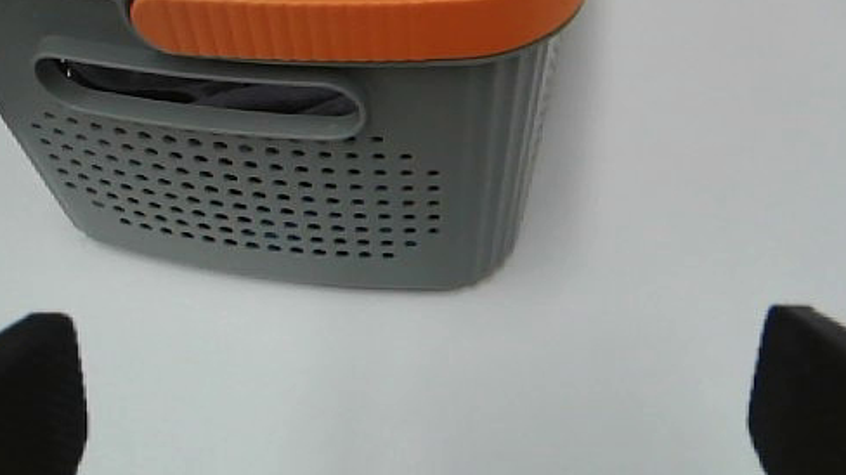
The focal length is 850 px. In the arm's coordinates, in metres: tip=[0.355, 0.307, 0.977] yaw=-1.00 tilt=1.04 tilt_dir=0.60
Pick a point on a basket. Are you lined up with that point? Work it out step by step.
Basket: pixel (264, 195)
Going straight down, the gripper lands: below the picture
Gap right in the picture: about -0.068 m
Gap up in the picture: about 0.153 m
Picture right, in the arm's axes = (cos(yaw), sin(yaw)) = (cos(-1.00), sin(-1.00)) = (0.540, -0.841)
Picture up, in the arm's axes = (-sin(yaw), cos(yaw)) = (0.841, 0.540)
Move = gap right * picture right + gap up * picture up = -0.068 * (0.540, -0.841) + 0.153 * (0.841, 0.540) = (0.092, 0.140) m
New position = tip + move = (0.355, 0.307) + (0.092, 0.140) = (0.447, 0.447) m
Length of the move = sqrt(0.092^2 + 0.140^2) = 0.168 m
Lined up (within 0.02 m)? 0.168 >= 0.02, so no
